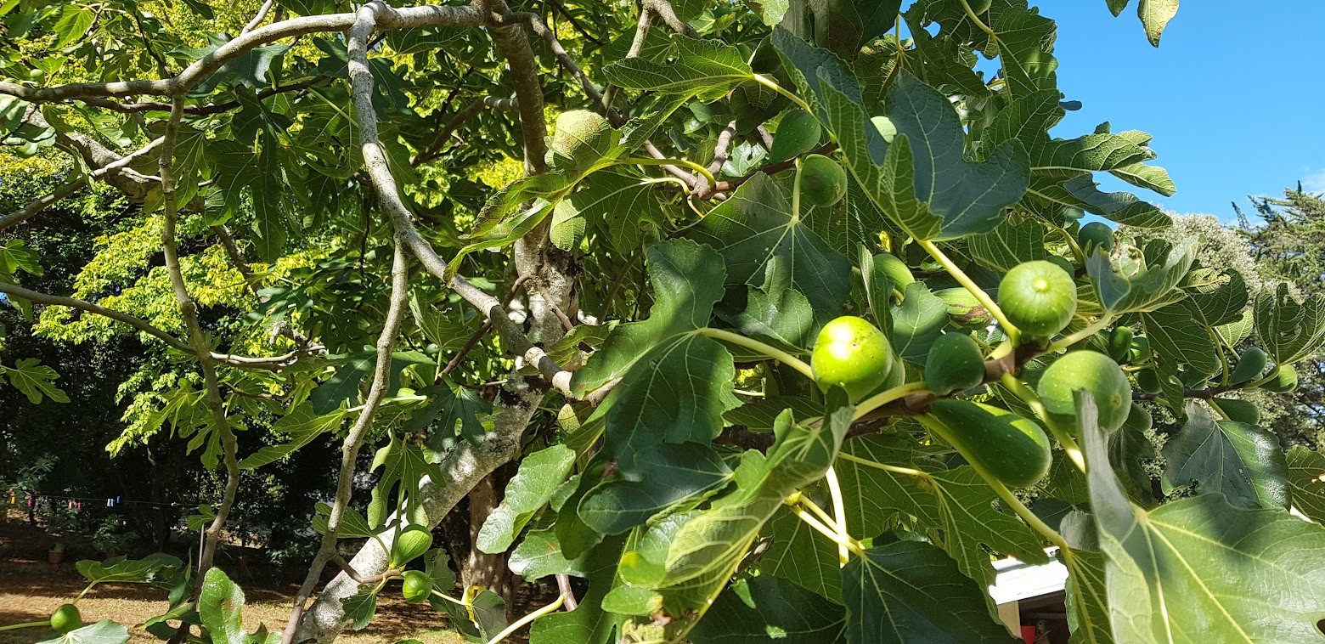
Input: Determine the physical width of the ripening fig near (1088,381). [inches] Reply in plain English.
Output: The real width of the ripening fig near (1088,381) is roughly 1.6 in.
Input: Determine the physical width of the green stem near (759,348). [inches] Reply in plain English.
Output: The real width of the green stem near (759,348) is roughly 0.2 in.
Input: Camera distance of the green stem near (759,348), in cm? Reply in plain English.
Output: The green stem near (759,348) is at a depth of 53.5 cm.
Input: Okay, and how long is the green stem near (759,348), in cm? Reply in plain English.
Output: Measured along its longest side, the green stem near (759,348) is about 6.7 cm.
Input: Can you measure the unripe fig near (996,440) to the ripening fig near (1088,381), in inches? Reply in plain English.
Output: The real-world distance between the unripe fig near (996,440) and the ripening fig near (1088,381) is approximately 1.9 in.
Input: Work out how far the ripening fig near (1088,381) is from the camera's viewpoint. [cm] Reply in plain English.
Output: From the viewpoint of this photo, the ripening fig near (1088,381) is 44.3 cm away.
